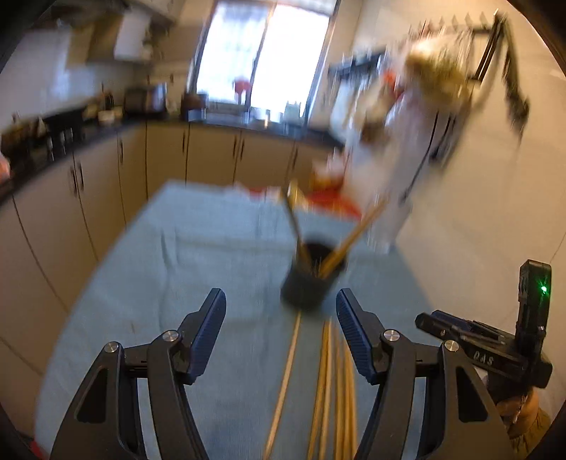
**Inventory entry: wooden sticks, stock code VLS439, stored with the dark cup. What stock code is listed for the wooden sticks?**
The stock code listed is VLS439.

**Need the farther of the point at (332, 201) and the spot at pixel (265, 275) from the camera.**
My answer is the point at (332, 201).

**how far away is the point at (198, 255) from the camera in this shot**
Depth: 0.385 m.

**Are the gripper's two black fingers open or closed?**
The two fingers are open, with a gap between them.

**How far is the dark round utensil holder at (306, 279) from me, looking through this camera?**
Around 0.297 m.

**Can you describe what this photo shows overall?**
A black two-fingered gripper reaches over a blue-grey surface where several thin wooden sticks lie near a dark cup with more sticks standing in it. Behind are pale cabinets with a dark countertop and a bright window, and assorted items hang on the wall to the right. At the right edge, a hand is near a black device.

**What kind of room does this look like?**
A kitchen

